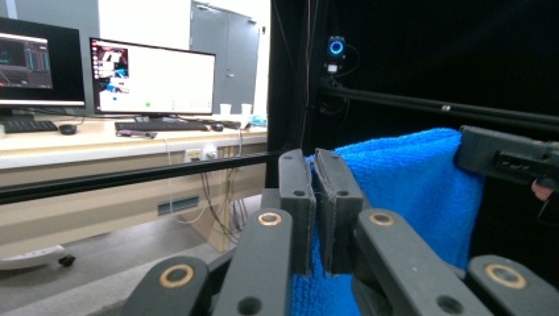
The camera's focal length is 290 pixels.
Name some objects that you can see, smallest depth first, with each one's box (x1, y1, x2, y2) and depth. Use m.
- black keyboard: [0, 120, 58, 133], 1.139 m
- black computer mouse: [58, 124, 78, 136], 1.175 m
- black computer monitor: [0, 18, 86, 120], 1.236 m
- black keyboard: [115, 121, 208, 132], 1.465 m
- black computer monitor: [90, 38, 215, 117], 1.478 m
- white paper cup: [220, 104, 232, 116], 2.036 m
- white paper cup: [241, 104, 252, 116], 2.138 m

